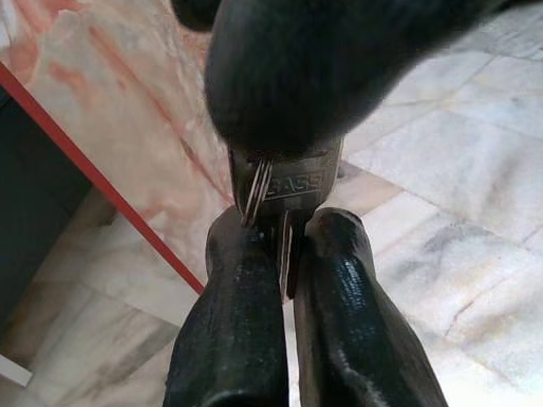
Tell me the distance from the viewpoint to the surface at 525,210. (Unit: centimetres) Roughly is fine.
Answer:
100 centimetres
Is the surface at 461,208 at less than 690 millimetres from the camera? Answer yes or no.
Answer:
No
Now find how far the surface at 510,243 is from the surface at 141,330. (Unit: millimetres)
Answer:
905 millimetres
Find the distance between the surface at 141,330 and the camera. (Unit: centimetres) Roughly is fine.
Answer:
109 centimetres
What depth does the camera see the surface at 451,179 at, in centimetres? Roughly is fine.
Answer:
113 centimetres
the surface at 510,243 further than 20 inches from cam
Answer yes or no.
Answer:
Yes
